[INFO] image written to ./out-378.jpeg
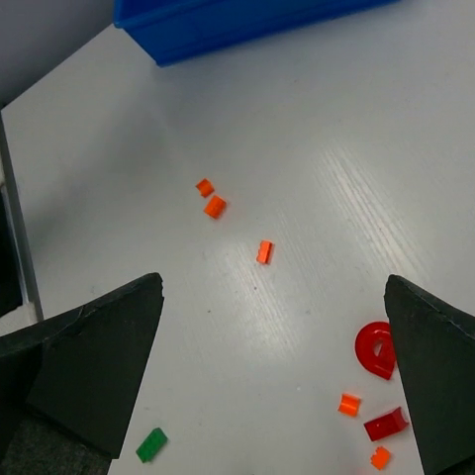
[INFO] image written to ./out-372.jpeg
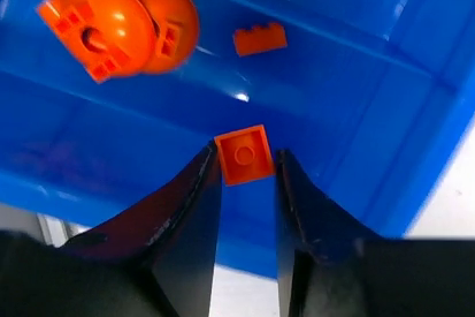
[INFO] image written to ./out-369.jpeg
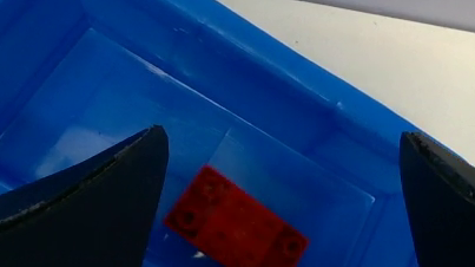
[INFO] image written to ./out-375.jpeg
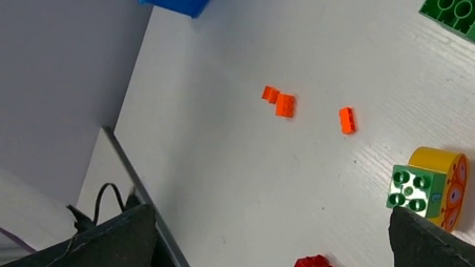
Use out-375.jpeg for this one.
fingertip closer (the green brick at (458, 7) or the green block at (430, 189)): The green block
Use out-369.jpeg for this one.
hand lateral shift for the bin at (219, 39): 1.0in left
